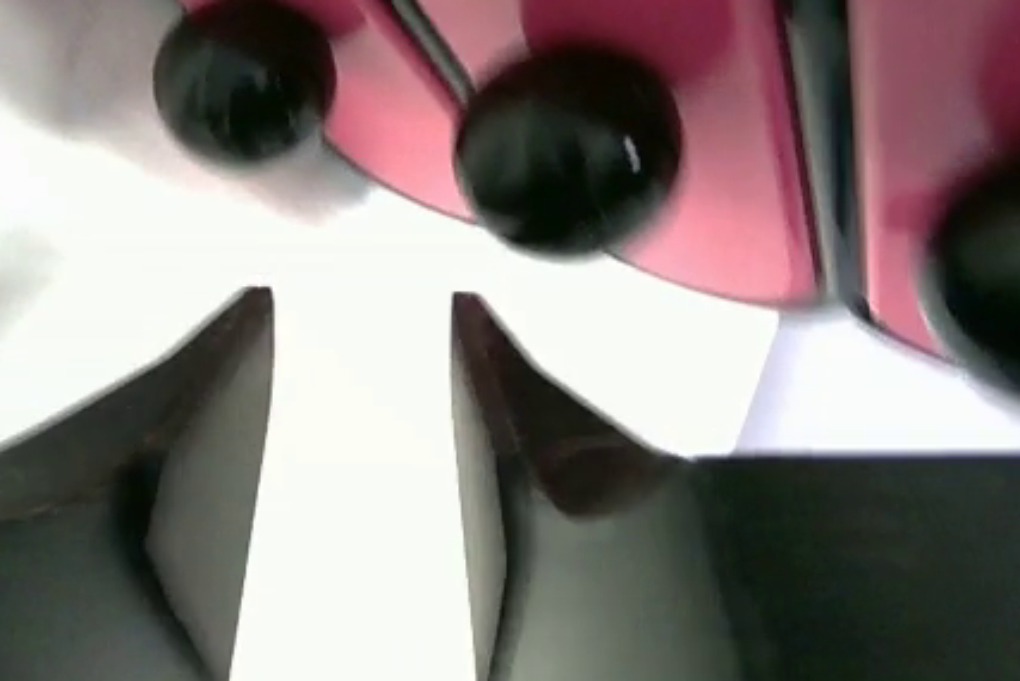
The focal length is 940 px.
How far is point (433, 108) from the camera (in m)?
0.169
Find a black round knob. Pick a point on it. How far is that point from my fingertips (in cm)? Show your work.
Where the fingertips would meet: at (359, 310), depth ≈ 14.9 cm
Black round knob: at (567, 154), depth ≈ 12.0 cm
Forward = object depth − fingertip depth = 12.0 − 14.9 = -2.9 cm
Right of the fingertips ≈ 2.8 cm
Down from the fingertips ≈ -2.3 cm
Distance = √(forward² + right² + down²) = √((-2.9)² + 2.8² + (-2.3)²) = 4.6 cm
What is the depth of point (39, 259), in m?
0.176
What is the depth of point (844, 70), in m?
0.107
